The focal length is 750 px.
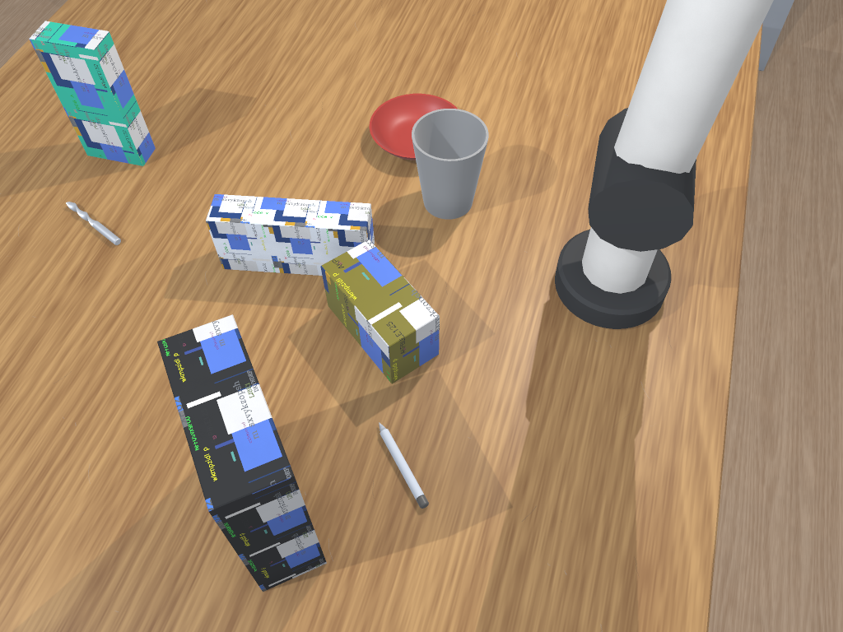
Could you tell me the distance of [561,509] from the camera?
715mm

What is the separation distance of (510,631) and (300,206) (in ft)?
1.566

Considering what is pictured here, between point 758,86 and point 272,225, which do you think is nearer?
point 272,225

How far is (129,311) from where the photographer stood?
33.49 inches

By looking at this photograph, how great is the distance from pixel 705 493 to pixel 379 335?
1.146ft

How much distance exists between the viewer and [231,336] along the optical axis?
0.587 m

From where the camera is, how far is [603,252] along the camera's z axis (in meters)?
0.778

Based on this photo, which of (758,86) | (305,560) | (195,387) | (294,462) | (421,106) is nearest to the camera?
(195,387)

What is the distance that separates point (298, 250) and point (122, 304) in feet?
0.695

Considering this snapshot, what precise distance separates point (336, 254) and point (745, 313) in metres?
1.267

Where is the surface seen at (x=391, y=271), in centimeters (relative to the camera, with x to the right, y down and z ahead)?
(-3.1, -4.6, 78.6)

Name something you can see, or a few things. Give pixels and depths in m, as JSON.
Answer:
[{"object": "box", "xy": [285, 232], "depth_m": 0.818}, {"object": "pen", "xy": [403, 467], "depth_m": 0.730}]

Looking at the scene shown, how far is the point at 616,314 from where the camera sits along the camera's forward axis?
31.69 inches

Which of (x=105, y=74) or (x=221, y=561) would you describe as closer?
(x=221, y=561)

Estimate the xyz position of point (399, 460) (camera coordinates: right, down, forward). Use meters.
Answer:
(-0.021, 0.141, 0.735)

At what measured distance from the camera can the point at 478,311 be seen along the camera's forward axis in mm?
847

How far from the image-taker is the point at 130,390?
2.600 feet

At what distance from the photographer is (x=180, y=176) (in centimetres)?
97.2
